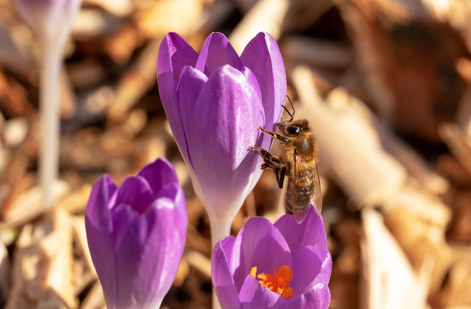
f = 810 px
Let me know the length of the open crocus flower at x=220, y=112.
1.0in.

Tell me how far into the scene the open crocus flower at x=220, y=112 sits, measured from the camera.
Somewhere near 3.8in.

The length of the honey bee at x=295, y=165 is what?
Maybe 0.7in.

